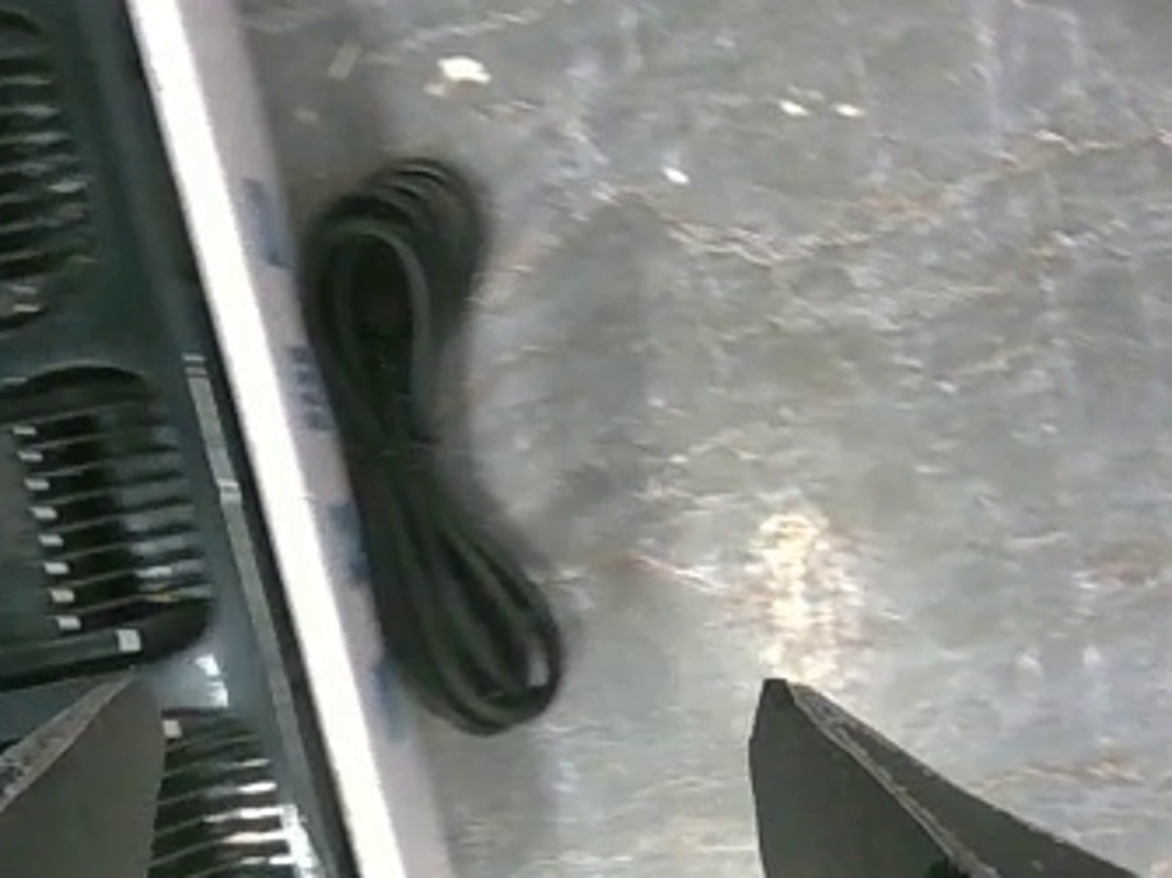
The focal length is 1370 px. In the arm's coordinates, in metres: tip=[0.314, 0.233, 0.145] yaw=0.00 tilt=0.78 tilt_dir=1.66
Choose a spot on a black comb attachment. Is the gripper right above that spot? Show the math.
Black comb attachment: pixel (47, 491)
Where the gripper would land: (520, 576)
Gap right in the picture ~ -0.078 m
Gap up in the picture ~ 0.020 m
Picture right, in the arm's axes = (cos(yaw), sin(yaw)) = (cos(0.00), sin(0.00)) = (1.000, 0.000)
Picture up, in the arm's axes = (-sin(yaw), cos(yaw)) = (0.000, 1.000)
Move = gap right * picture right + gap up * picture up = -0.078 * (1.000, 0.000) + 0.020 * (0.000, 1.000) = (-0.078, 0.020) m
Target = tip + move = (0.314, 0.233) + (-0.078, 0.020) = (0.236, 0.253) m
Distance to move = sqrt((-0.078)**2 + 0.020**2) = 0.081 m
Lined up (within 0.02 m)? 0.081 >= 0.02, so no
